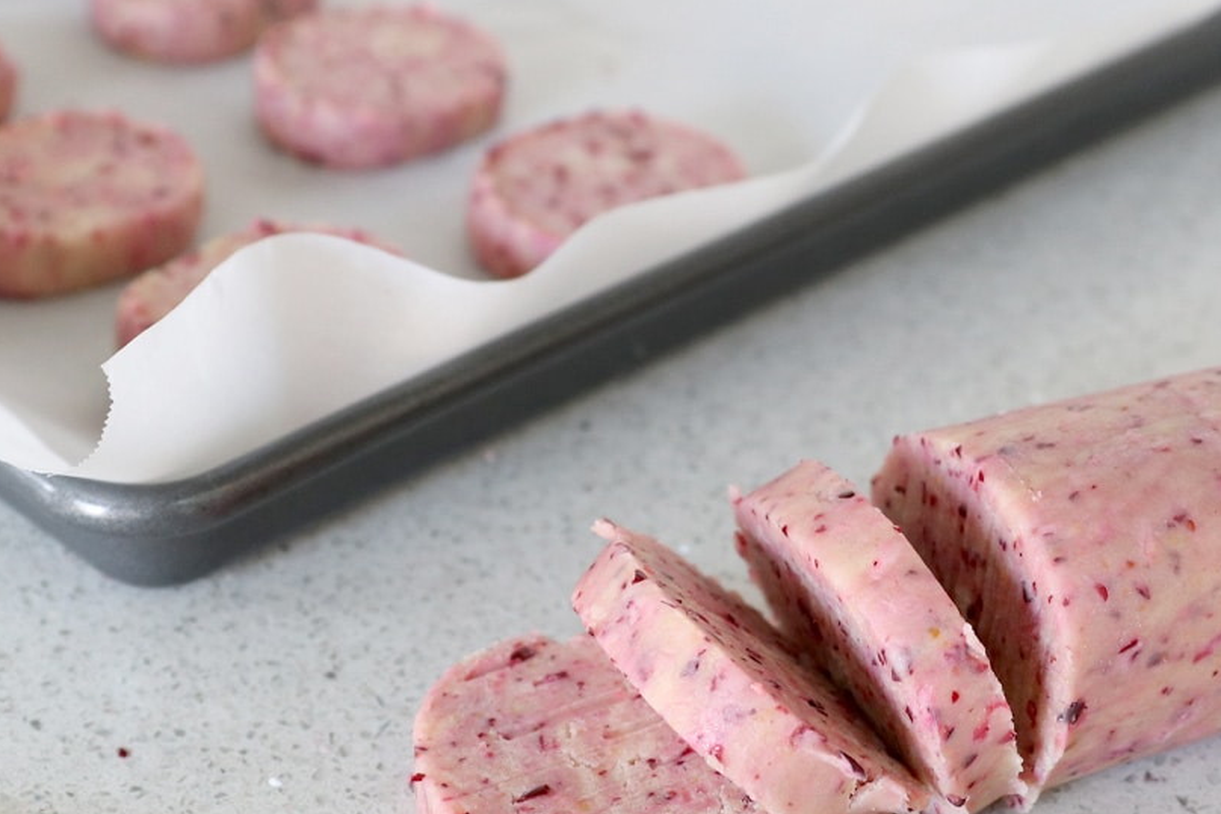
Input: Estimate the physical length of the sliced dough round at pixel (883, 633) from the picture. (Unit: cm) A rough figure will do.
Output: 5
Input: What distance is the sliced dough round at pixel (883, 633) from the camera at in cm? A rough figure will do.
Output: 35
